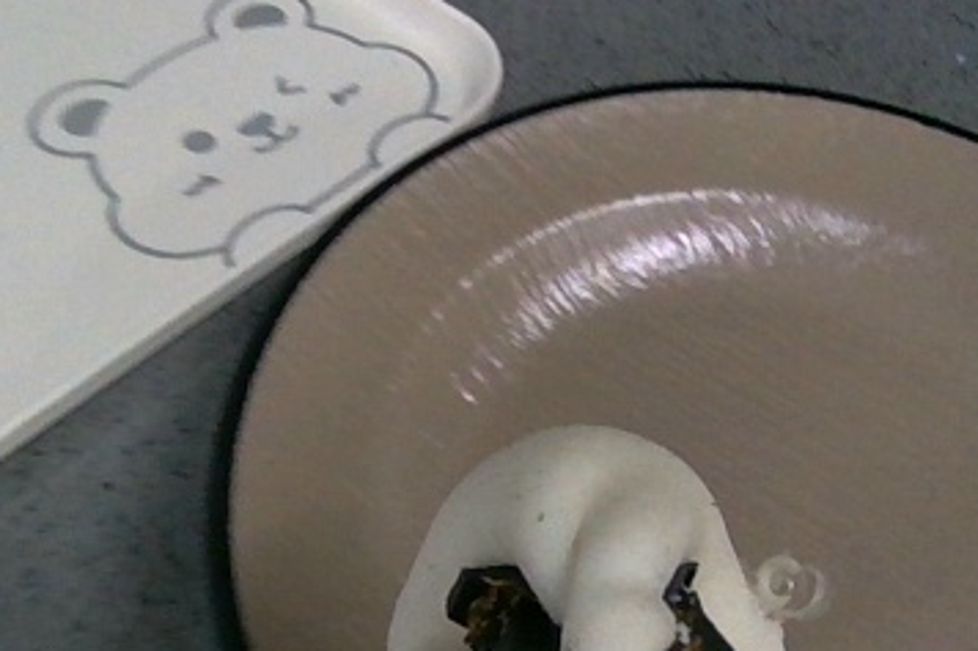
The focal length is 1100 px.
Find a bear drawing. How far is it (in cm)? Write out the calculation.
Location: (234, 119)
Opposite edges: (107, 197), (382, 46)
Span in pixels = sqrt((382 - 107)^2 + (197 - 46)^2) = 314 px
Actual span ≈ 10.1 cm
Distance from the camera = focal length * actual span / span in pixels = 1100 * 10.1 / 314 = 35.4 cm
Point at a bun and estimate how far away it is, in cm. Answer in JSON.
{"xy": [564, 547], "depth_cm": 9.0}
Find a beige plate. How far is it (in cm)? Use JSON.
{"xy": [935, 435], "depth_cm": 24.8}
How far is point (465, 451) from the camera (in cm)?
24.0
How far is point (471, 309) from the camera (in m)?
0.251
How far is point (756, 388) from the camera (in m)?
0.255
